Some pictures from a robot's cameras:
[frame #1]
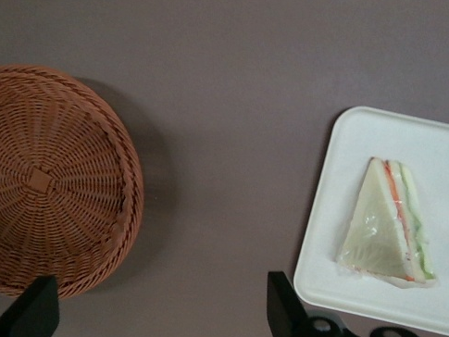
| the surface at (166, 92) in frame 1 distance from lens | 17.8 inches. |
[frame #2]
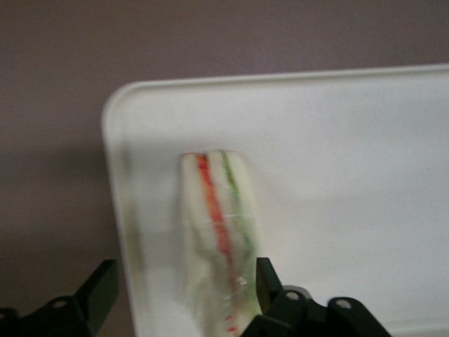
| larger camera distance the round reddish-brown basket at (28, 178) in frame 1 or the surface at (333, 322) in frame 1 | The round reddish-brown basket at (28, 178) in frame 1. |
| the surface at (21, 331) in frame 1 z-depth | 4.5 inches. |
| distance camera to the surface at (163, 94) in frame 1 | 17.9 inches. |
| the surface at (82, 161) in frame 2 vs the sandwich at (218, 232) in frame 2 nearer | The sandwich at (218, 232) in frame 2. |
